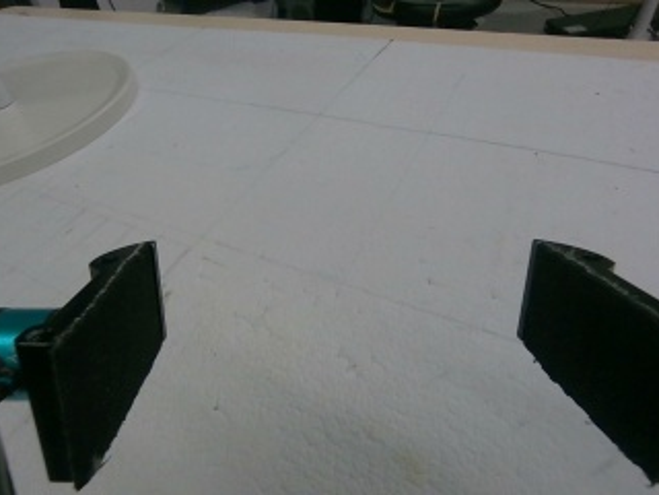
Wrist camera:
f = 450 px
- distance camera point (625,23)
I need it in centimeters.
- around 172.8 centimeters
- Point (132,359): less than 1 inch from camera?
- nope
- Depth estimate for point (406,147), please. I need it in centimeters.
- around 25.6 centimeters
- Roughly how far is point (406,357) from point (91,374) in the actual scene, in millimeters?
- around 115 millimeters
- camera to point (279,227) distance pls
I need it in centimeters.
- around 21.7 centimeters
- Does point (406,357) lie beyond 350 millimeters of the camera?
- nope
